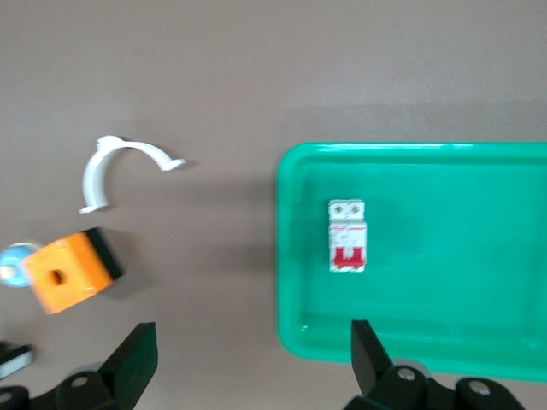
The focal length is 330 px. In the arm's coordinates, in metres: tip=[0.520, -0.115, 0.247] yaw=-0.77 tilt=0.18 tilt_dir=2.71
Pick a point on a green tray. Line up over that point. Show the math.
Green tray: pixel (450, 288)
Where the gripper would land: (298, 221)
Offset right in the picture ≈ 0.179 m
Offset up in the picture ≈ -0.080 m
Picture right, in the arm's axes = (cos(yaw), sin(yaw)) = (cos(-0.77), sin(-0.77)) = (0.718, -0.696)
Picture up, in the arm's axes = (-sin(yaw), cos(yaw)) = (0.696, 0.718)
Move = offset right × picture right + offset up × picture up = 0.179 × (0.718, -0.696) + (-0.080) × (0.696, 0.718) = (0.073, -0.182) m
Goal = tip + move = (0.520, -0.115) + (0.073, -0.182) = (0.593, -0.297) m
Length of the move = √(0.073² + (-0.182)²) = 0.196 m
Already lined up (within 0.02 m)? 0.196 ≥ 0.02, so no
